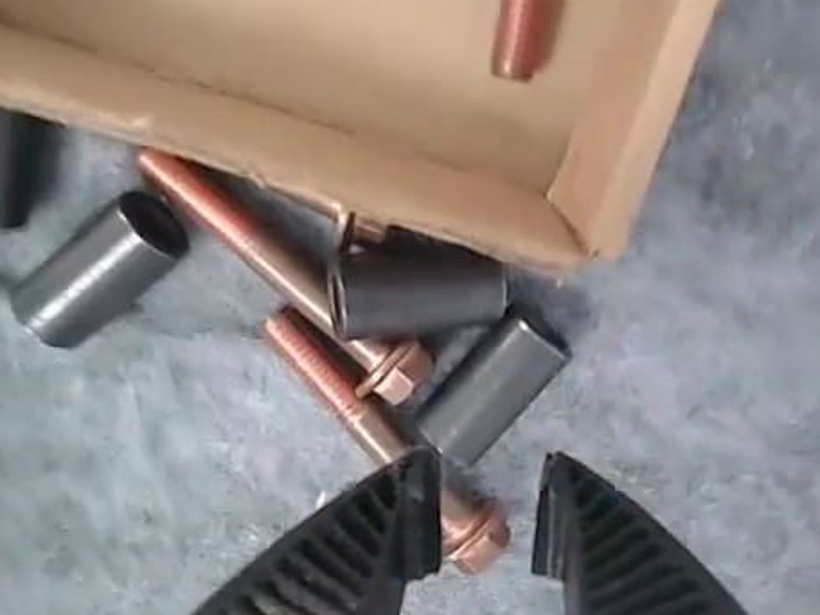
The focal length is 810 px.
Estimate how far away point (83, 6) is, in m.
0.16
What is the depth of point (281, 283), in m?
0.17
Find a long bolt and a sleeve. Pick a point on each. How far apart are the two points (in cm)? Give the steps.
Long bolt: pixel (250, 240), depth ~ 17.2 cm
Sleeve: pixel (491, 387), depth ~ 17.2 cm
Gap in the image plane ~ 6.0 cm
Depth gap = 17.2 - 17.2 = 0.0 cm
Total distance = sqrt(gap in the image plane**2 + depth gap**2) = sqrt(6.0**2 + 0.0**2) = 6.0 cm
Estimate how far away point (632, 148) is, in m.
0.13
